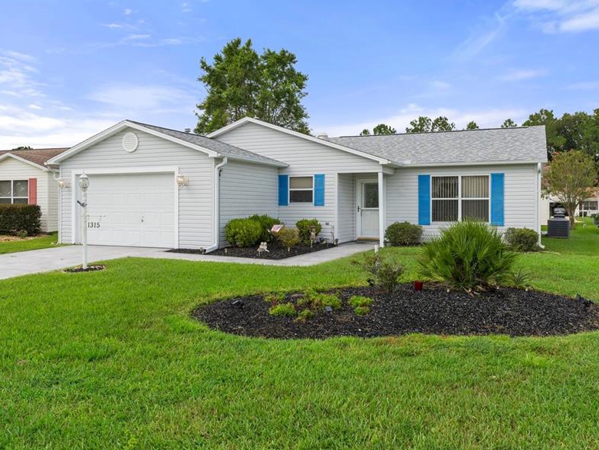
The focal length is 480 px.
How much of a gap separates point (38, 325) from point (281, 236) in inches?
322

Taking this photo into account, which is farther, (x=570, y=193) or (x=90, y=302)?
(x=570, y=193)

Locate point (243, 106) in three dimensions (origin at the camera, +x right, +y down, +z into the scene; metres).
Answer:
(-4.15, -8.79, 35.50)

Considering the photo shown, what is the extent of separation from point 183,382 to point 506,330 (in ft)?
11.2

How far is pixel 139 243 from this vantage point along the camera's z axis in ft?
45.4

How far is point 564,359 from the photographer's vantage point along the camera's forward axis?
420 centimetres

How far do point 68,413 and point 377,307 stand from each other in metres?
3.67

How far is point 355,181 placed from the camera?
16.3 meters

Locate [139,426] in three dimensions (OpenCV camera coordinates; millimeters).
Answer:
(-991, 1249, 2991)

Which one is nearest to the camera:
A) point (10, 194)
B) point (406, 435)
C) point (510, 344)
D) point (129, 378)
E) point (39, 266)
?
point (406, 435)

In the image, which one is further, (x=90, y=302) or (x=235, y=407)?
(x=90, y=302)

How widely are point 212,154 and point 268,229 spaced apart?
2712mm

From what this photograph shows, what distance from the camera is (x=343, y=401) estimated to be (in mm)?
3353

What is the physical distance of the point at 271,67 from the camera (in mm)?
36028

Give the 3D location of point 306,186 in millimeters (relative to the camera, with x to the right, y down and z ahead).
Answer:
(221, -1259, 15577)

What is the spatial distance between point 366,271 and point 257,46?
3222 cm

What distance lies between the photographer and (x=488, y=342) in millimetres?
4624

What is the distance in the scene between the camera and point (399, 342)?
4672 millimetres

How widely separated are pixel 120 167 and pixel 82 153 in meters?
1.45

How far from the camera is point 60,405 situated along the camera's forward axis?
10.8ft

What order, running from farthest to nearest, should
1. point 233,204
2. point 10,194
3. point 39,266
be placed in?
point 10,194 > point 233,204 > point 39,266

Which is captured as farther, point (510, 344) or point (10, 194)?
point (10, 194)

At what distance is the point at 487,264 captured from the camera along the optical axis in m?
6.40
